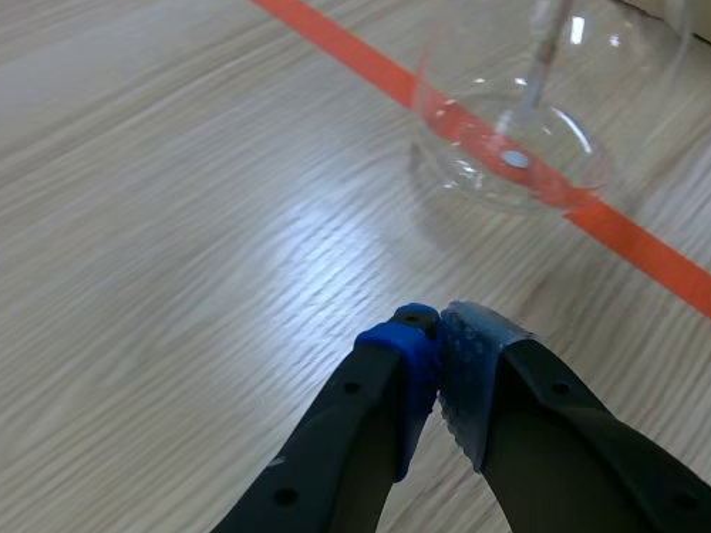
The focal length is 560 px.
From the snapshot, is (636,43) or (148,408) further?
(636,43)

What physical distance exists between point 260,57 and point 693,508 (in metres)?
0.254

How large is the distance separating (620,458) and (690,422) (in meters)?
0.140

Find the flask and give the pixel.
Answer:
(548, 81)

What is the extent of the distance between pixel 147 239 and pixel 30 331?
0.049 metres

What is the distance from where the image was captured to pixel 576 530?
0.238 ft

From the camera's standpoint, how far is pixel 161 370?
18.4 centimetres

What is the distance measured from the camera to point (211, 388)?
0.595 ft

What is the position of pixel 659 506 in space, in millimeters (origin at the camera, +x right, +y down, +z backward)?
(34, 27, -58)

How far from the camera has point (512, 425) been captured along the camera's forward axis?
0.091m

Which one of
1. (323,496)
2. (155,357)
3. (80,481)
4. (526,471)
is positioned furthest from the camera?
(155,357)

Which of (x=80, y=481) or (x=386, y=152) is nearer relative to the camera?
(x=80, y=481)

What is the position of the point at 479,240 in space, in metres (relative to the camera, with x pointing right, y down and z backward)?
(0.048, -0.010, -0.215)

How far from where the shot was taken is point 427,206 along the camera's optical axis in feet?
0.731

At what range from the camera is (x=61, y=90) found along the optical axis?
0.249 metres

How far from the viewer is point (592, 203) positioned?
226 mm

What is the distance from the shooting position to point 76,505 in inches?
6.37

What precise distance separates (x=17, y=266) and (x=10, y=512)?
0.276ft
